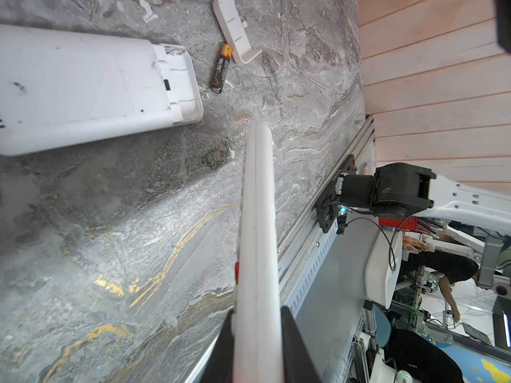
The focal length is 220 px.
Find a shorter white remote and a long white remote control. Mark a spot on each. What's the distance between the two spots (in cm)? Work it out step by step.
Shorter white remote: at (73, 89), depth ≈ 11.6 cm
Long white remote control: at (258, 215), depth ≈ 10.1 cm
Difference across the image ≈ 11.7 cm
Depth difference = 11.6 - 10.1 = 1.5 cm
Straight-line distance = √(difference across the image² + depth difference²) = √(11.7² + 1.5²) = 11.8 cm
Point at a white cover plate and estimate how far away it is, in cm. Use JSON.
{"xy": [236, 29], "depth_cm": 21.8}
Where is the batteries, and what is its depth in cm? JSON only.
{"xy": [221, 69], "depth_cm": 20.0}
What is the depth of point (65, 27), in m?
0.12
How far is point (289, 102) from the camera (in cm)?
30.3
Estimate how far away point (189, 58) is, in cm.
17.3
